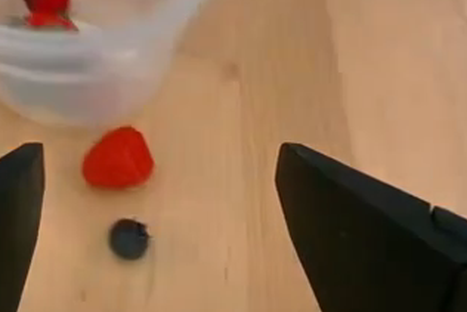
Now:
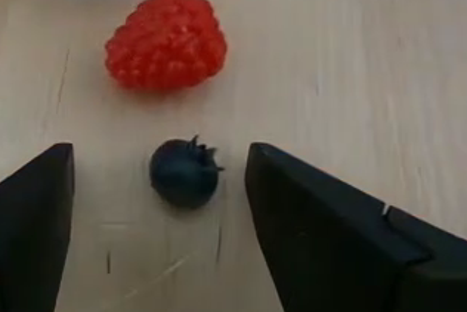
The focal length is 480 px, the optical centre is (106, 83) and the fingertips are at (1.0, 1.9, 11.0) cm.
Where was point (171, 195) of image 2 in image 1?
[120, 251]
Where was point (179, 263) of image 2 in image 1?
[125, 296]
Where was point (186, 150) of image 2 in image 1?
[129, 225]
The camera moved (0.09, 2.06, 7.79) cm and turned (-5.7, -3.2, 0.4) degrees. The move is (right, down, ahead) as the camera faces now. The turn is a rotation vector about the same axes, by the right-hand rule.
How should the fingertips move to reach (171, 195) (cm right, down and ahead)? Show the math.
Match in image 1: (120, 251)
Lens distortion: small
With the camera's turn undone = (120, 251) rotated by (5.7, 3.2, -0.4) degrees = (147, 199)
Shift in x = 147 - 171 = -24 px
Pixels from centre = 147 - 106 = 41 px
Depth = (focal length * move right - pixels from centre * move ahead) / shift = (480 * 0.09 - 41 * 7.79) / (-24) = (43.2 - 319.39) / (-24) = -276.19 / (-24) = 11.5 cm
Right of the camera = (x - centre x) * depth / focal length = (171 - 106) * 11.5 / 480 = 1.6 cm
Down from the camera = (y - centre y) * depth / focal length = (195 - 83) * 11.5 / 480 = 2.7 cm
From the fingertips = (right, down, depth) - fingertips = (1.6, 2.7, 11.5) - (1.0, 1.9, 11.0) = (0.6, 0.8, 0.5) cm
Between the fingers? yes
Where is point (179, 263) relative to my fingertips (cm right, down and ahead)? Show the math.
Match in image 1: (125, 296)
Lens distortion: small
With the camera's turn undone = (125, 296) rotated by (5.7, 3.2, -0.4) degrees = (152, 242)
Shift in x = 152 - 179 = -27 px
Pixels from centre = 152 - 106 = 46 px
Depth = (focal length * move right - pixels from centre * move ahead) / shift = (480 * 0.09 - 46 * 7.79) / (-27) = (43.2 - 358.34) / (-27) = -315.14 / (-27) = 11.7 cm
Right of the camera = (x - centre x) * depth / focal length = (179 - 106) * 11.7 / 480 = 1.8 cm
Down from the camera = (y - centre y) * depth / focal length = (263 - 83) * 11.7 / 480 = 4.4 cm
From the fingertips = (right, down, depth) - fingertips = (1.8, 4.4, 11.7) - (1.0, 1.9, 11.0) = (0.8, 2.5, 0.7) cm
Between the fingers? no
